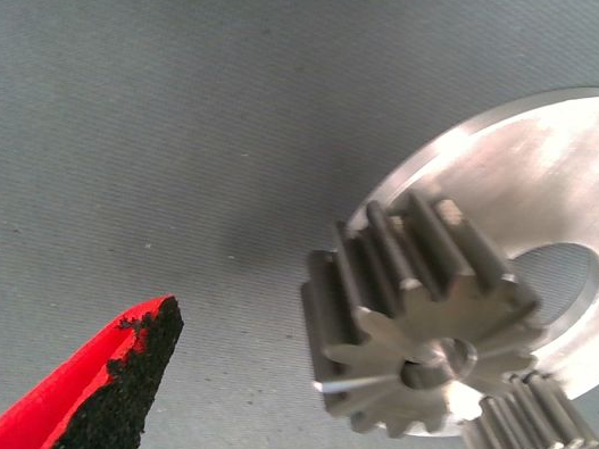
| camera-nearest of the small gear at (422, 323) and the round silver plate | The small gear |
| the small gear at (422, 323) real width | 0.045 m |
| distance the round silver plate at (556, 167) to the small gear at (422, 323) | 0.056 m |
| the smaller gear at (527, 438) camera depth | 0.142 m |
